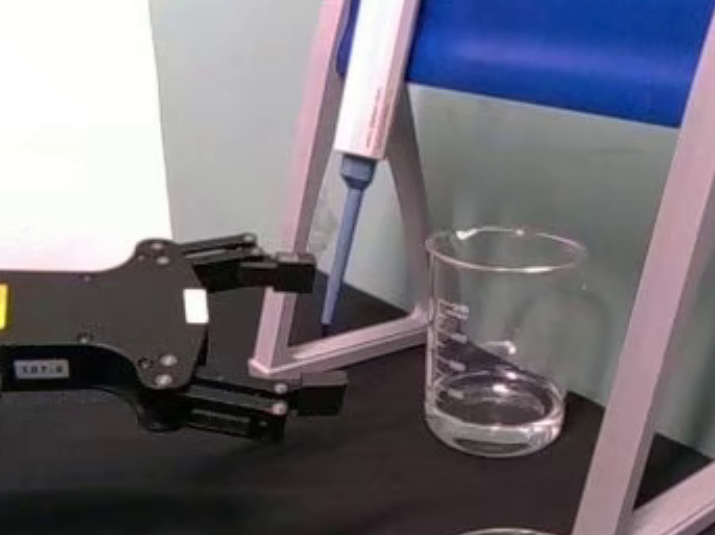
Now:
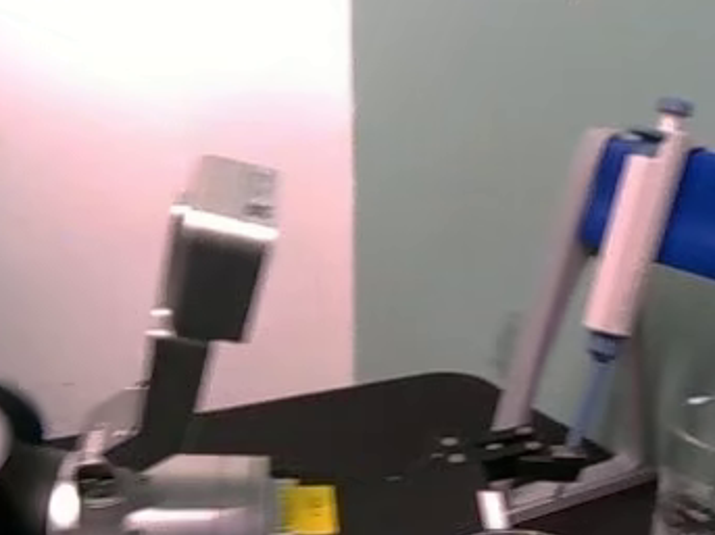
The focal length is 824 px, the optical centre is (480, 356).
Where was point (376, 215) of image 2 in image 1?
[178, 95]
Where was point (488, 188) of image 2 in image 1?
[280, 50]
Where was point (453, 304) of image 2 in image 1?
[259, 182]
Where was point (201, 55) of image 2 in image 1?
out of view
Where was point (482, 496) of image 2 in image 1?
[187, 295]
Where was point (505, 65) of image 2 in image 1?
out of view
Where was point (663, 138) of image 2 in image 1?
out of view
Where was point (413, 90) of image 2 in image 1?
out of view
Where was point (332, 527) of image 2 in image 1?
out of view
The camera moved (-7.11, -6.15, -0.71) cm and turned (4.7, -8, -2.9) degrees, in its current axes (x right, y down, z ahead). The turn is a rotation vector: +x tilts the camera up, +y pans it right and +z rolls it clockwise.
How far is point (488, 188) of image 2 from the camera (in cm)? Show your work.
Same point in image 1: (280, 50)
Lens distortion: small
Corrected for the turn = (280, 50) rotated by (-4.7, 8, 2.9) degrees = (415, 124)
Shift in x = 415 - 488 = -73 px
Pixels from centre = 415 - 480 = -65 px
Depth = (focal length * move right - pixels from centre * move ahead) / shift = (824 * (-7.11) - (-65) * (-0.71)) / (-73) = (-5858.64 - 46.15) / (-73) = -5904.79 / (-73) = 80.9 cm
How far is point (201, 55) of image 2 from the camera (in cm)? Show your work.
Same point in image 1: out of view, so can't triangulate
Depth by eye ≈ 91.3 cm
